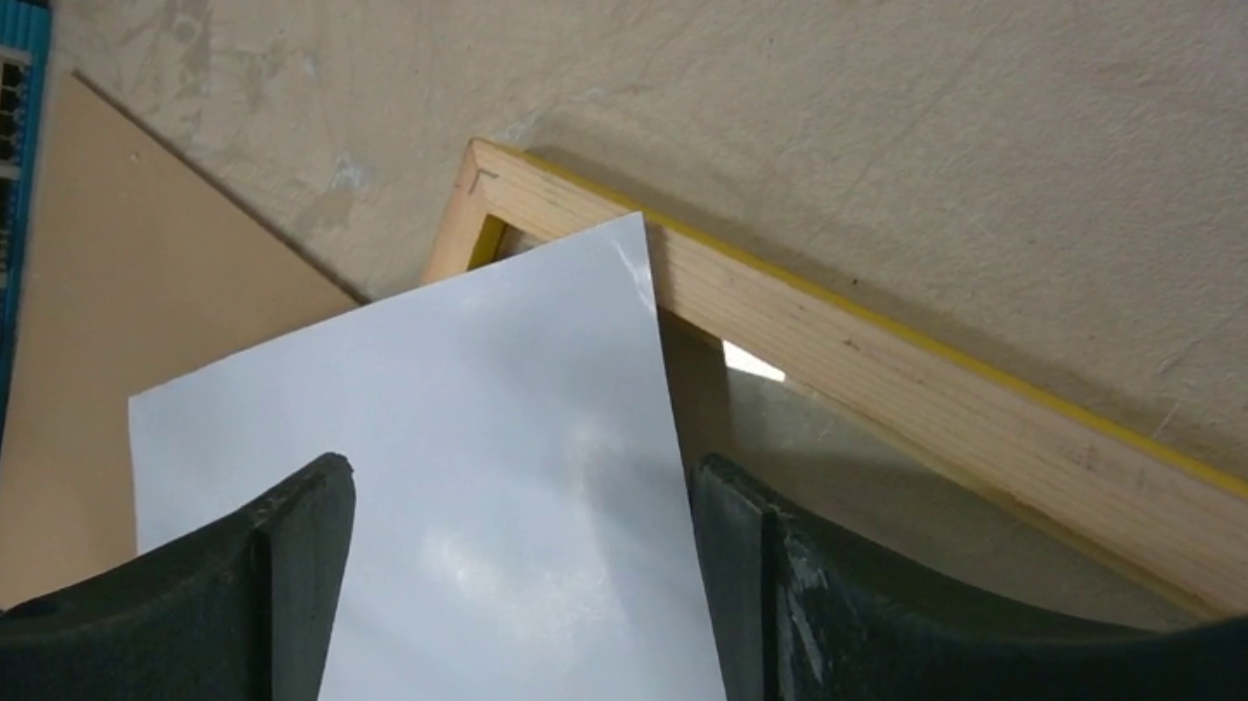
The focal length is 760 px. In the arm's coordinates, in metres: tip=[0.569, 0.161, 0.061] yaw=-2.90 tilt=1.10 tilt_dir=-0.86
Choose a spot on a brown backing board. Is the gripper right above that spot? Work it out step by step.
Brown backing board: at (1145, 508)
Spot straight below the gripper: (597, 459)
Gap right in the picture ≈ 0.096 m
Gap up in the picture ≈ -0.002 m
Picture right, in the arm's axes = (cos(yaw), sin(yaw)) = (cos(-2.90), sin(-2.90)) = (-0.971, -0.239)
Picture up, in the arm's axes = (-sin(yaw), cos(yaw)) = (0.239, -0.971)
Move = gap right × picture right + gap up × picture up = 0.096 × (-0.971, -0.239) + (-0.002) × (0.239, -0.971) = (-0.094, -0.021) m
Goal = tip + move = (0.569, 0.161) + (-0.094, -0.021) = (0.475, 0.140) m
Distance to move = √((-0.094)² + (-0.021)²) = 0.096 m
Lined up (within 0.02 m)? 0.096 ≥ 0.02, so no
